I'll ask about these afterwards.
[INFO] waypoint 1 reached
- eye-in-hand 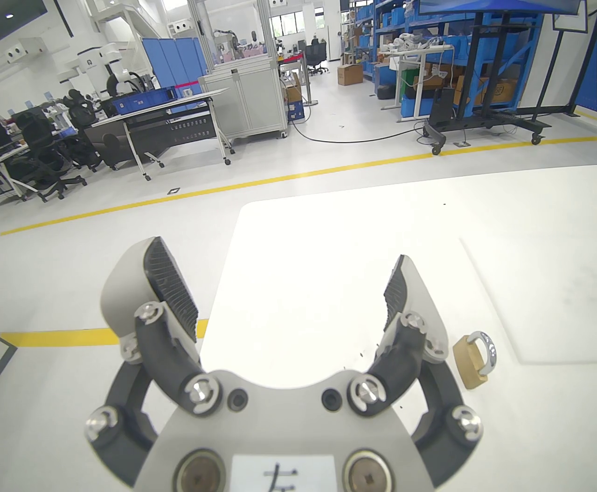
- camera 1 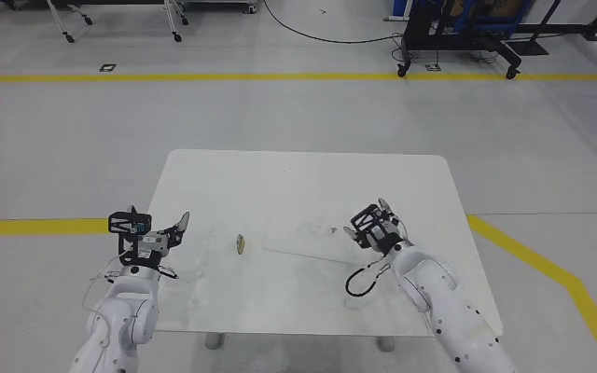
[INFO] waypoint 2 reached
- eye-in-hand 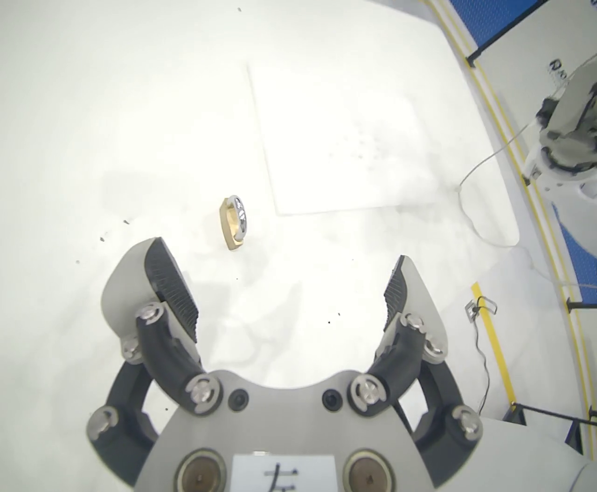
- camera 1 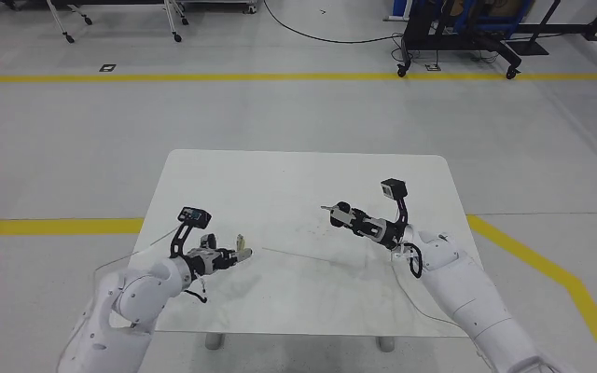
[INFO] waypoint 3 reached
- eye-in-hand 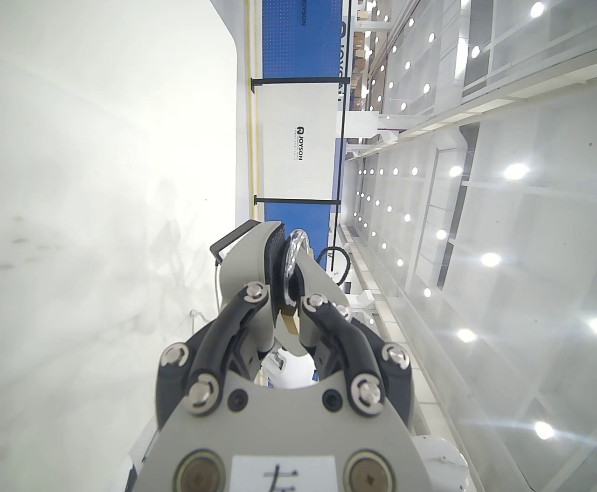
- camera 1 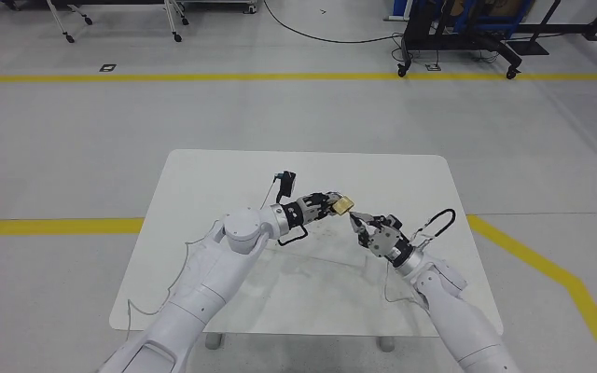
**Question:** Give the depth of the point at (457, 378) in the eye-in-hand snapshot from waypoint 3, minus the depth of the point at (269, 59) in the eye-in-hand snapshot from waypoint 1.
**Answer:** 4.15 meters.

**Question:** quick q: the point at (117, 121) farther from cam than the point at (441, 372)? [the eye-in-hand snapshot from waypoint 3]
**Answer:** No.

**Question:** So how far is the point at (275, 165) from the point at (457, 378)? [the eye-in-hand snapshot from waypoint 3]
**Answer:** 8.73 meters.

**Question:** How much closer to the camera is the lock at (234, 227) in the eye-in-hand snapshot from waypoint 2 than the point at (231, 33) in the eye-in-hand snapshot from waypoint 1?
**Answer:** 2.56 meters.

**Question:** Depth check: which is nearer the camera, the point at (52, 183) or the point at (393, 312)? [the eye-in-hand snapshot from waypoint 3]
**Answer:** The point at (52, 183).

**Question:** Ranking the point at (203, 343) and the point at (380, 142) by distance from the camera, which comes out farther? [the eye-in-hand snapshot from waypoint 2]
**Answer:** The point at (380, 142).

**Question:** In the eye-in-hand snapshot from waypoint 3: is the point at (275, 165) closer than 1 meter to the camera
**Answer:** No.

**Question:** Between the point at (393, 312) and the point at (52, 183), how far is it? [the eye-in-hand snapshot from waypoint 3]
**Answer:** 10.50 meters.

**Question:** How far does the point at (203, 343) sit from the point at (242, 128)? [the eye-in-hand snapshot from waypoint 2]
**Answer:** 0.23 meters.

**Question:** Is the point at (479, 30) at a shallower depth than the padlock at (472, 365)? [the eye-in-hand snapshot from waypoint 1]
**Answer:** No.

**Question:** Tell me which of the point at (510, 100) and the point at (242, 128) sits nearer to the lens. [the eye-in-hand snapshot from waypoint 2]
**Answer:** The point at (242, 128).

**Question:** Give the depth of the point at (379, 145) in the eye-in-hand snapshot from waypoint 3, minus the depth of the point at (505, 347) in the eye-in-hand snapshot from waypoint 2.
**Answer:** 8.89 meters.

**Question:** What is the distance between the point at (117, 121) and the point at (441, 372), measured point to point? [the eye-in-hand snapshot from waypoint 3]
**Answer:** 10.05 meters.

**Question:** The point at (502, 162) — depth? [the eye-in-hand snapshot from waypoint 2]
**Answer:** 2.06 meters.

